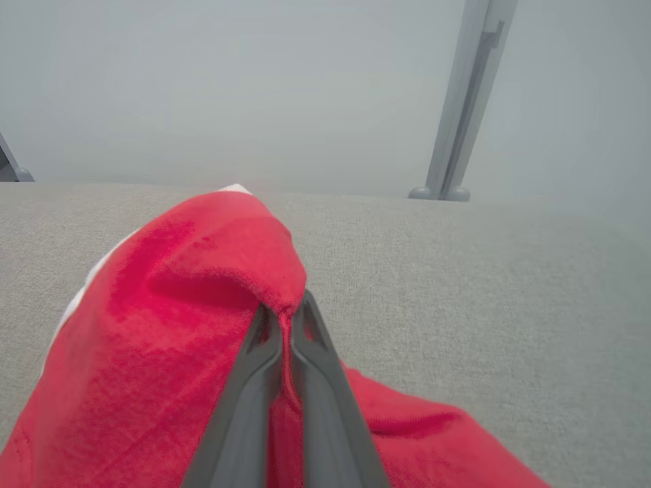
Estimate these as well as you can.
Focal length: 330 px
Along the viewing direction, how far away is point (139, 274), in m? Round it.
0.12 m
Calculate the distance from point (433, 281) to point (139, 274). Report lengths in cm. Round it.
22 cm
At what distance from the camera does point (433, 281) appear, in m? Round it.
0.27 m
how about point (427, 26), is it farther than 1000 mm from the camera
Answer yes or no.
no
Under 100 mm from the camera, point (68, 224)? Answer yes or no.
no
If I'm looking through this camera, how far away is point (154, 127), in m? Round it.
0.67 m
